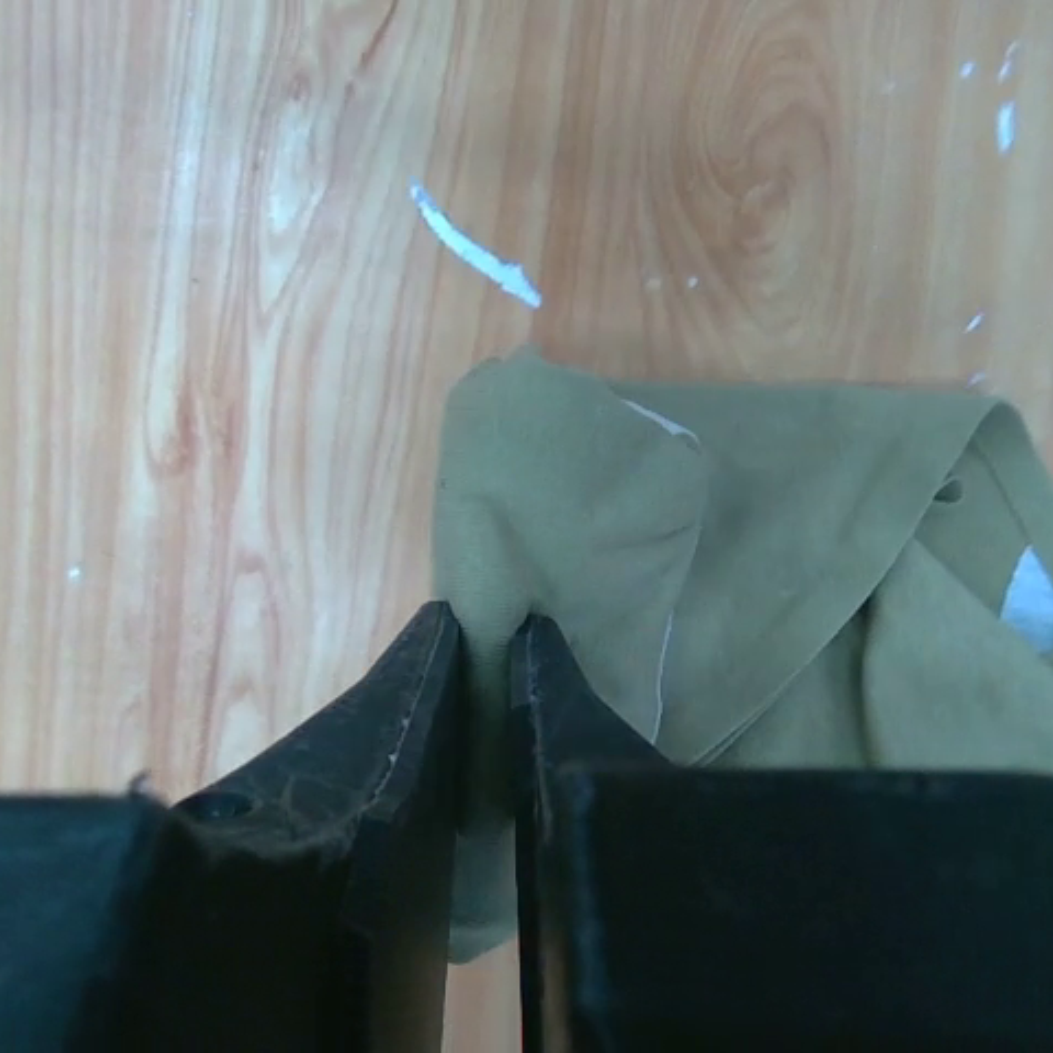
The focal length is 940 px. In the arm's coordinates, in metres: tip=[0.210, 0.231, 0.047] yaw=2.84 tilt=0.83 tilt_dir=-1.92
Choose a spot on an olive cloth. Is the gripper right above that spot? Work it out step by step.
Olive cloth: at (799, 549)
Going straight down, the gripper lands at: (490, 634)
Offset right in the picture ≈ 0.057 m
Offset up in the picture ≈ 0.011 m
Picture right, in the arm's axes = (cos(yaw), sin(yaw)) = (cos(2.84), sin(2.84)) = (-0.955, 0.297)
Picture up, in the arm's axes = (-sin(yaw), cos(yaw)) = (-0.297, -0.955)
Move = offset right × picture right + offset up × picture up = 0.057 × (-0.955, 0.297) + 0.011 × (-0.297, -0.955) = (-0.058, 0.006) m
Goal = tip + move = (0.210, 0.231) + (-0.058, 0.006) = (0.152, 0.237) m
Length of the move = √((-0.058)² + 0.006²) = 0.058 m
Lined up (within 0.02 m)? 0.058 ≥ 0.02, so no
